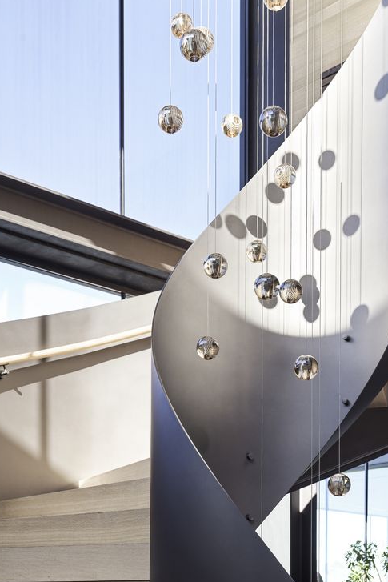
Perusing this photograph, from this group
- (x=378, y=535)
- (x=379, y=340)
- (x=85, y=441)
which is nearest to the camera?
(x=379, y=340)

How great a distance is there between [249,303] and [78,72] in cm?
262

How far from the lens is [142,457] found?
4902 mm

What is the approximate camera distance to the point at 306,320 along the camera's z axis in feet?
12.6

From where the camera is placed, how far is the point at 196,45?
2539mm

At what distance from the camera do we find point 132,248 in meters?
5.79

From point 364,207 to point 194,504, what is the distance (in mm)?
1599

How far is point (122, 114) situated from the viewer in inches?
236

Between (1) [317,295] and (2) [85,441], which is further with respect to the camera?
(2) [85,441]

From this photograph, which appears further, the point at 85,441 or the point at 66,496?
the point at 85,441

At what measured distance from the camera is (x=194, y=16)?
6.17 metres

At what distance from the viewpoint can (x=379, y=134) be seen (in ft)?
11.5

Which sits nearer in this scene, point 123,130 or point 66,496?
point 66,496

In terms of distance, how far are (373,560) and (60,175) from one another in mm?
3403

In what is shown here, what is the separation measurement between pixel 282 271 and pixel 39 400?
153 cm

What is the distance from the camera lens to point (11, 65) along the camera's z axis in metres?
5.46

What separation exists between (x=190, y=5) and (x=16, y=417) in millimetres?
3814

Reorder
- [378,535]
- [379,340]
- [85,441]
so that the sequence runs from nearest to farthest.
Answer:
[379,340] → [85,441] → [378,535]

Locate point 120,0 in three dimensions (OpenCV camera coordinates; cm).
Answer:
(-55, -216, 617)

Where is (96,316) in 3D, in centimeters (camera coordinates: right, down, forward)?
(-54, 14, 456)

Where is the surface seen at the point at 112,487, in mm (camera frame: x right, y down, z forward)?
(-354, 850, 3561)

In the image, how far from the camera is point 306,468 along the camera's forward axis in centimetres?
377

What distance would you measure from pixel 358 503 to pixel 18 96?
367 centimetres
